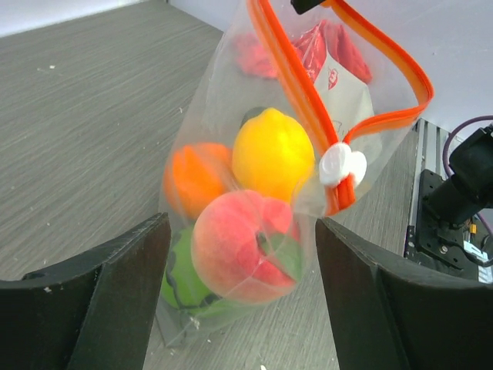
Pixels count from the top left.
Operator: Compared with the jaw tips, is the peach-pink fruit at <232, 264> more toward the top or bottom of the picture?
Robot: bottom
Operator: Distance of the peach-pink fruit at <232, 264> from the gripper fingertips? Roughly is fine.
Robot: 5 centimeters
